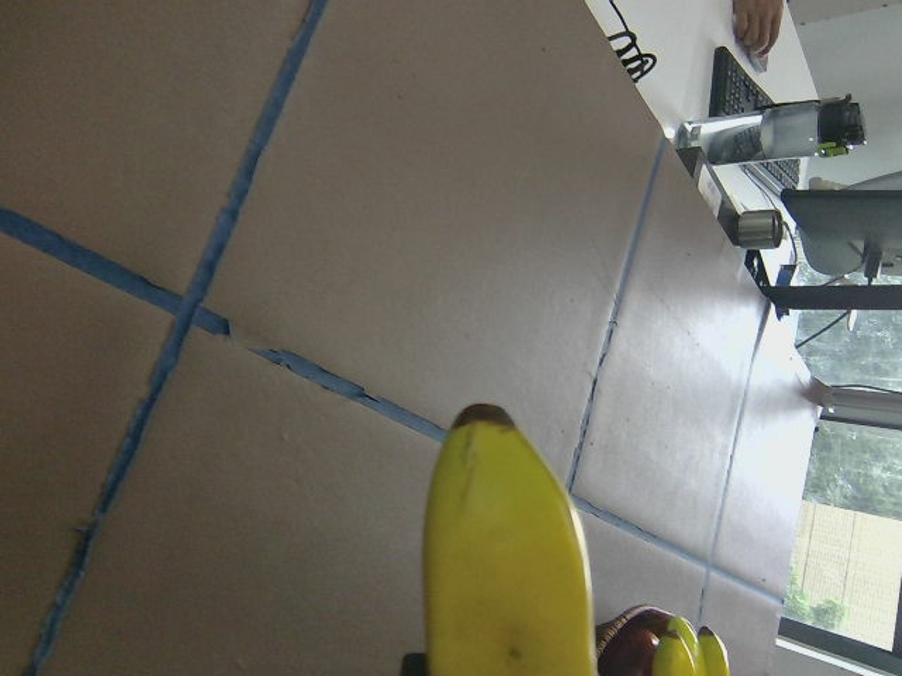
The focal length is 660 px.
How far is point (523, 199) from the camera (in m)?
0.530
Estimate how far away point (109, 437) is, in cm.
30.5
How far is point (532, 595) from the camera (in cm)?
13.8
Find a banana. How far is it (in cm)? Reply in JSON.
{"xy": [505, 566], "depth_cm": 13.7}
